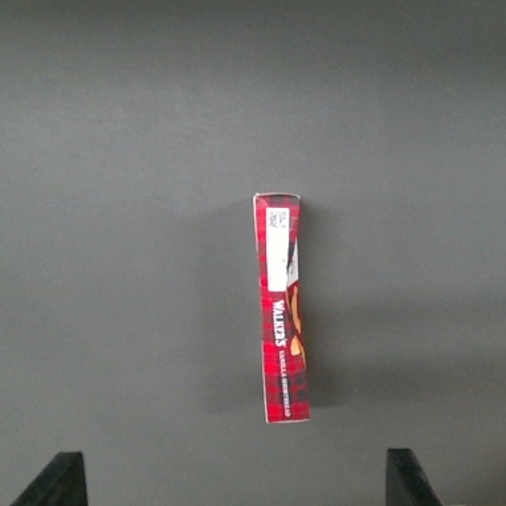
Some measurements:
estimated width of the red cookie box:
3.8 cm
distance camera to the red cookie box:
47.7 cm
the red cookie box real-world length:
22.2 cm
